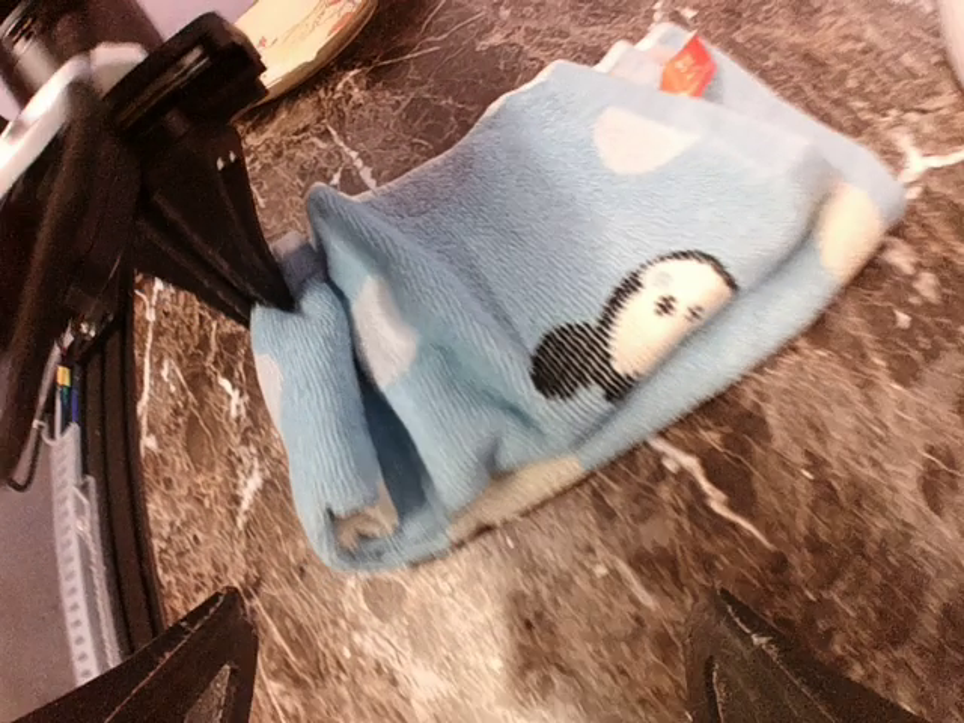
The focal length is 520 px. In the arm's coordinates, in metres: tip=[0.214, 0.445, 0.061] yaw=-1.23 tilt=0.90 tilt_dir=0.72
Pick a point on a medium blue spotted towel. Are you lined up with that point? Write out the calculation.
Medium blue spotted towel: pixel (530, 302)
Where the gripper would land, going straight down: (544, 601)
Offset right in the image ≈ 0.006 m (as if seen from straight overhead; perspective puts the point's pixel left of the landing spot)
Offset up in the image ≈ 0.084 m
Image right, in the arm's axes = (cos(yaw), sin(yaw)) = (cos(-1.23), sin(-1.23)) = (0.334, -0.942)
Image up, in the arm's axes = (-sin(yaw), cos(yaw)) = (0.942, 0.334)
Move = offset right · image right + offset up · image up = 0.006 · (0.334, -0.942) + 0.084 · (0.942, 0.334) = (0.081, 0.022) m
Target = tip + move = (0.214, 0.445) + (0.081, 0.022) = (0.295, 0.467) m
Distance to move = √(0.081² + 0.022²) = 0.084 m
Lined up (within 0.02 m)? 0.084 ≥ 0.02, so no
